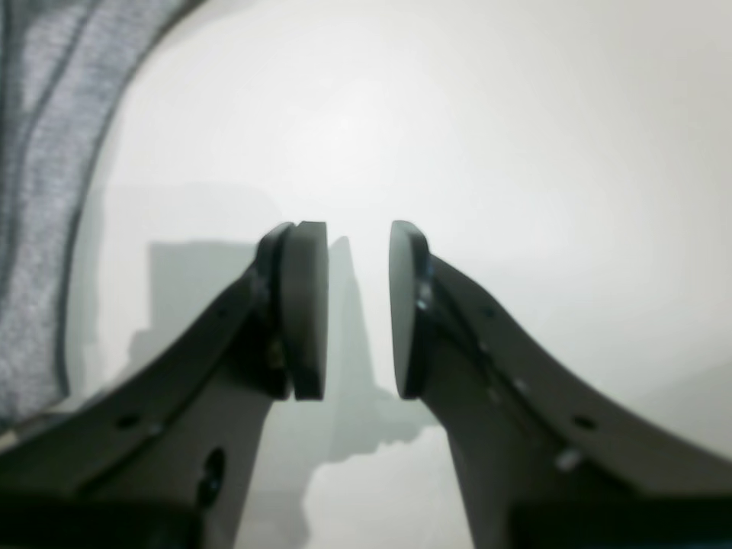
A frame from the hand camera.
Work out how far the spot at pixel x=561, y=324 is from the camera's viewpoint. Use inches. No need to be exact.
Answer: 7
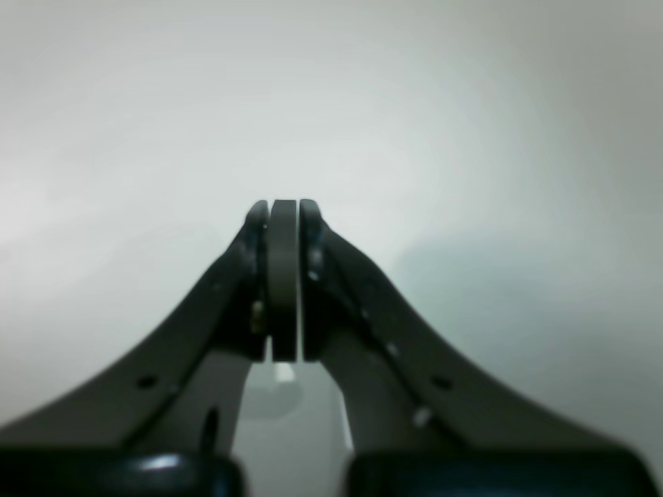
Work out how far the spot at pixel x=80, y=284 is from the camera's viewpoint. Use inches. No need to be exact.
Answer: 6
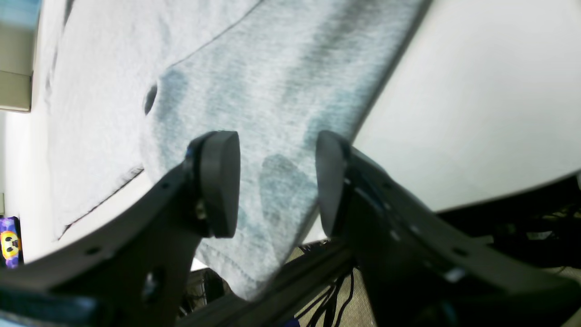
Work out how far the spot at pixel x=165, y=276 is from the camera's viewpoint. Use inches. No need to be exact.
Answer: 3
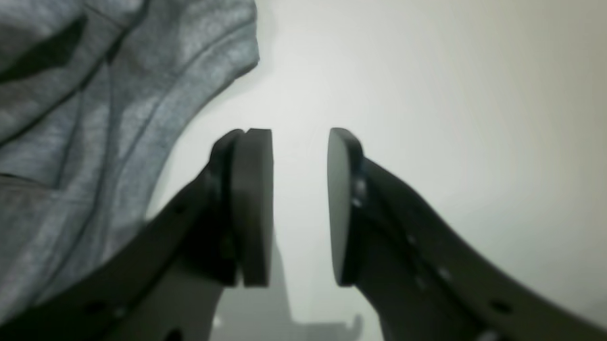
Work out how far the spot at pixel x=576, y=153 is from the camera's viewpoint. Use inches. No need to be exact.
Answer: 9
